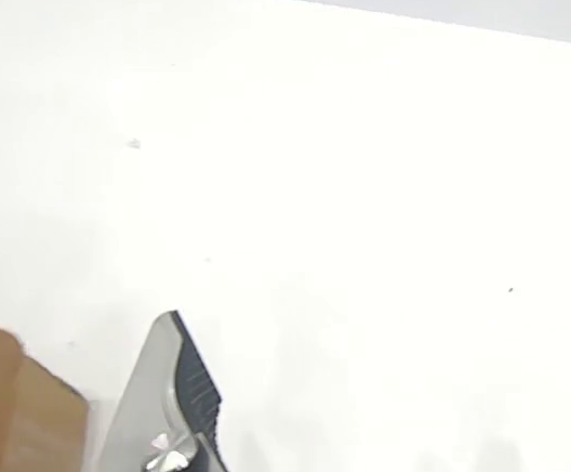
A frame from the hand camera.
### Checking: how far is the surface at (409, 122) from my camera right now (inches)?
14.6 inches

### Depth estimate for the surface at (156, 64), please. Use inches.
16.7 inches

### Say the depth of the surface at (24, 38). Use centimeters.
45.1 centimeters

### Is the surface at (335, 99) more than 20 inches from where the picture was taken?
no

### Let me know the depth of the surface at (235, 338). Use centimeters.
28.3 centimeters

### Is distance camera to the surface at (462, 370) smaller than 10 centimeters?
no

